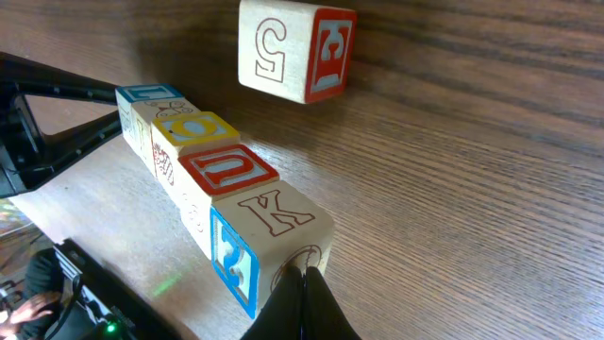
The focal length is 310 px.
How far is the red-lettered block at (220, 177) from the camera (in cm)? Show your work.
True size ≈ 3.9 cm
Opposite edges: (183, 221), (246, 148)
Size in pixels = √((246 − 183)² + (221 − 148)²) = 96 px
Distance = focal length × true size / size in pixels = 310 × 3.9 / 96 = 12.6 cm
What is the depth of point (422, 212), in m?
0.125
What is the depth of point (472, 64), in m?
0.097
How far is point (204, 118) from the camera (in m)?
0.143
